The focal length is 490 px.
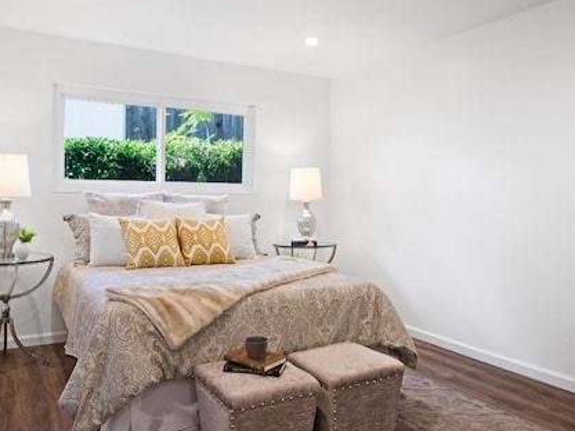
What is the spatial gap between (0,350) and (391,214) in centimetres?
337

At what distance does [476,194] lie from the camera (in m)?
3.73

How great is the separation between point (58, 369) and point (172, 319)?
5.34 feet

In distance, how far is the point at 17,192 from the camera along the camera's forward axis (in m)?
3.32

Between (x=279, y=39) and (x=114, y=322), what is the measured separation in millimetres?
2731

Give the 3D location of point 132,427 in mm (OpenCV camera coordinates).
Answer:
(-692, 943, 2203)

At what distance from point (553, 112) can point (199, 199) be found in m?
2.71

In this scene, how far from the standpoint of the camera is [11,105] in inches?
148

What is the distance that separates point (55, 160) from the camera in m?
3.98

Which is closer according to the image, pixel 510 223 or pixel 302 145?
pixel 510 223

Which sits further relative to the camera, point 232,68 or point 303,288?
point 232,68

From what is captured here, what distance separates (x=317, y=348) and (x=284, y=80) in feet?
10.7

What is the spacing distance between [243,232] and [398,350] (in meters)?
1.54

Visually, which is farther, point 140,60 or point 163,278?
point 140,60

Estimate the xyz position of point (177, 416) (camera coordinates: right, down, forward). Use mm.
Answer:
(-518, 947, 2335)

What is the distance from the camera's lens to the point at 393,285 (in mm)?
4495

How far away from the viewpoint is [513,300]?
11.4ft

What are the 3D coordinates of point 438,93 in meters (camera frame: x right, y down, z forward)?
(1.24, -1.00, 4.02)

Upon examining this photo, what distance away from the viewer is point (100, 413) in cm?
209

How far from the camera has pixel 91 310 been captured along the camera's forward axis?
7.85ft

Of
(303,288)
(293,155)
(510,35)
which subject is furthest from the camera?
(293,155)

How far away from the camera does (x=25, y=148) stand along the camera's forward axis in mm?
3831

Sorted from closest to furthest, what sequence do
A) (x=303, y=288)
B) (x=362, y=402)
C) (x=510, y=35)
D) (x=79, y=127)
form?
(x=362, y=402), (x=303, y=288), (x=510, y=35), (x=79, y=127)
